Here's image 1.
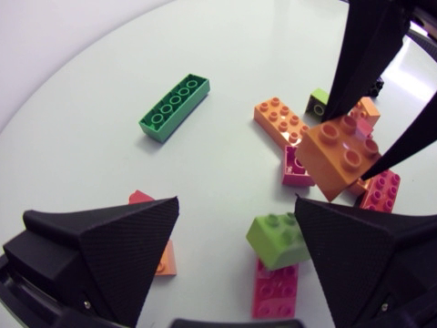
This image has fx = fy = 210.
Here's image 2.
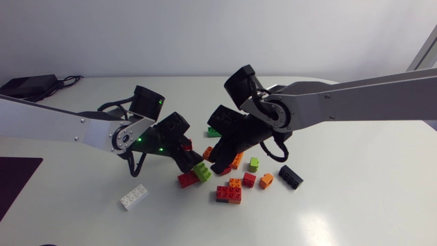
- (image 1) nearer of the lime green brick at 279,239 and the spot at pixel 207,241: The lime green brick at 279,239.
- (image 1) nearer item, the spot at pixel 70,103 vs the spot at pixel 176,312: The spot at pixel 176,312.
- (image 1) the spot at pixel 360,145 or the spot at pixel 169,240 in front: The spot at pixel 360,145.
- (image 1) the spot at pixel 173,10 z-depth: 466 millimeters.
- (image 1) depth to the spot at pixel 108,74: 312 millimeters.
